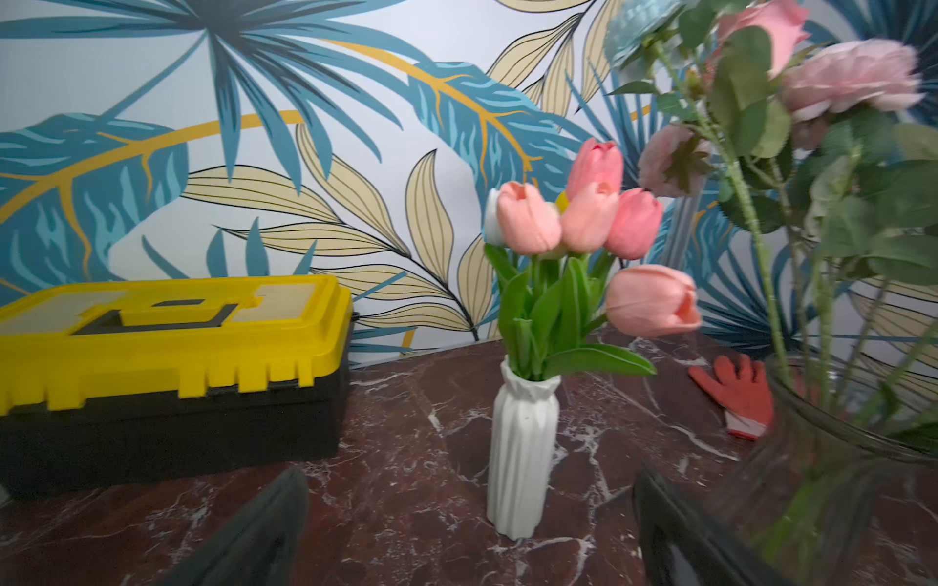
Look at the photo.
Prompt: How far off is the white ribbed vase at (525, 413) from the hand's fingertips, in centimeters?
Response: 20.0 centimeters

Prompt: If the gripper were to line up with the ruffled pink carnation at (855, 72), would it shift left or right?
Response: Right

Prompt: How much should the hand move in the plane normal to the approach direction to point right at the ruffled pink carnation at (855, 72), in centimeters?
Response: Right: 27.0 centimeters / up: 11.3 centimeters

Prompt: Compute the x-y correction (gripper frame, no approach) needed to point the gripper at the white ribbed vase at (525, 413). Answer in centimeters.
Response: Right: 5.0 centimeters / down: 12.7 centimeters

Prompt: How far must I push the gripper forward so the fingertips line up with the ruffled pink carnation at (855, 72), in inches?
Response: 8.1 inches

